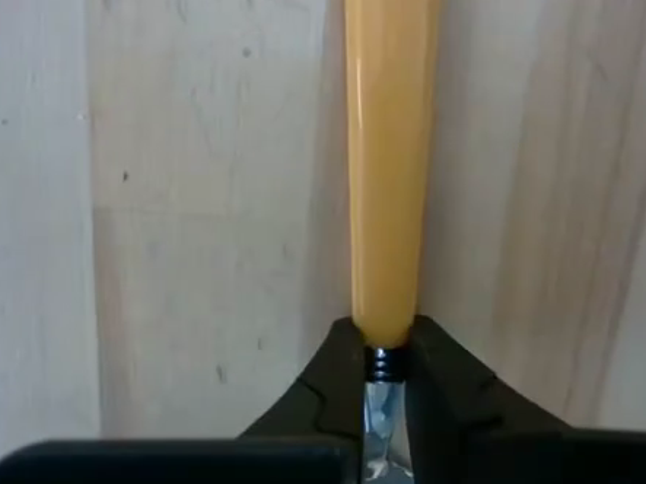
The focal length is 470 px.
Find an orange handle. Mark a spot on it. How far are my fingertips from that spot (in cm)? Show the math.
Where the fingertips would meet: pixel (376, 338), depth ≈ 11.0 cm
Orange handle: pixel (391, 15), depth ≈ 8.4 cm
Ahead = object depth - fingertip depth = 8.4 - 11.0 = -2.6 cm
Right of the fingertips ≈ 0.0 cm
Down from the fingertips ≈ -6.2 cm
Straight-line distance = √(ahead² + right² + down²) = √((-2.6)² + 0.0² + (-6.2)²) = 6.7 cm
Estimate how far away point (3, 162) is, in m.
0.09
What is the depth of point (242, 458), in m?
0.04
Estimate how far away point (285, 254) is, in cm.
10.2
